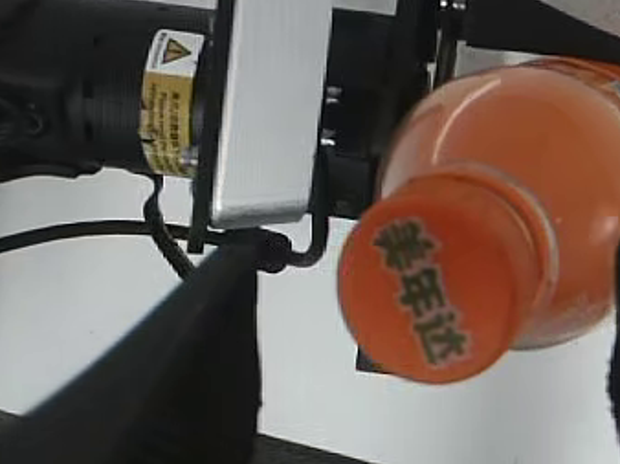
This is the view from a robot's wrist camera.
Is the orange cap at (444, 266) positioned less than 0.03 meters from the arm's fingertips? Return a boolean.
True
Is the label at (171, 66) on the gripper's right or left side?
Left
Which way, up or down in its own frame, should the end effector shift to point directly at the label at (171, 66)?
Down
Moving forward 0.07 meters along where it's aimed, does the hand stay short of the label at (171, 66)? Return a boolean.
True
